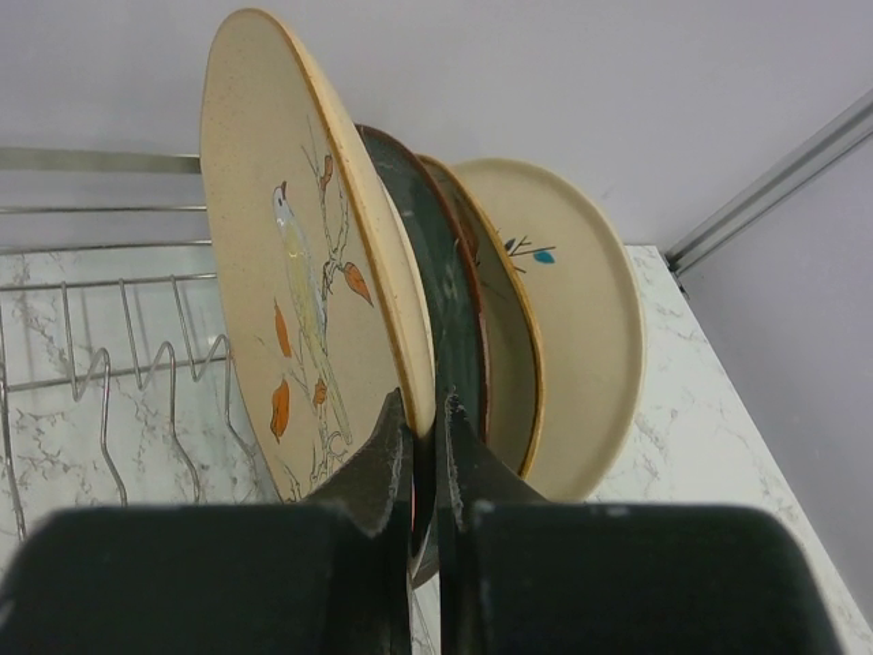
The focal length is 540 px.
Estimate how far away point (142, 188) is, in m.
0.317
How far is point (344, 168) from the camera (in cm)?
11.7
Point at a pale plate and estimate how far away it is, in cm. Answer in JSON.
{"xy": [565, 249], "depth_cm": 26.2}
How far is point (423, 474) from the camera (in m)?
0.100
